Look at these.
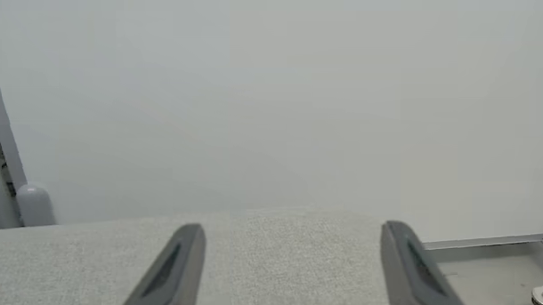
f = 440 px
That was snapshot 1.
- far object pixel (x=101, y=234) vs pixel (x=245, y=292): pixel (x=101, y=234)
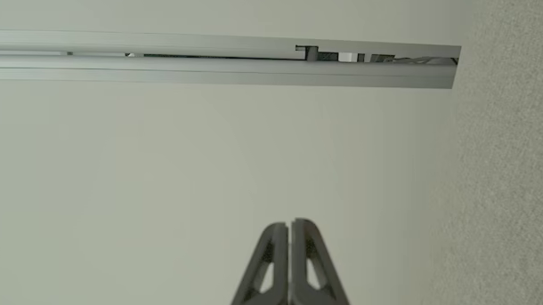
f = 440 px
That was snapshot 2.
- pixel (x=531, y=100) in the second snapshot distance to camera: 24.7 cm
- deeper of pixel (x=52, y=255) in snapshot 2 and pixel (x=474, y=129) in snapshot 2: pixel (x=52, y=255) in snapshot 2
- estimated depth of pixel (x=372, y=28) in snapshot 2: 62.7 cm
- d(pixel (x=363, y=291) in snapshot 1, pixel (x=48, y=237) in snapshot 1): 25.5 cm
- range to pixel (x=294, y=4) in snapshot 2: 62.3 cm
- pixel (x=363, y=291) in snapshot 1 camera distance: 31.7 cm
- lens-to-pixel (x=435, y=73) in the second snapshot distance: 63.9 cm
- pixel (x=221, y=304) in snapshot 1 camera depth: 29.6 cm
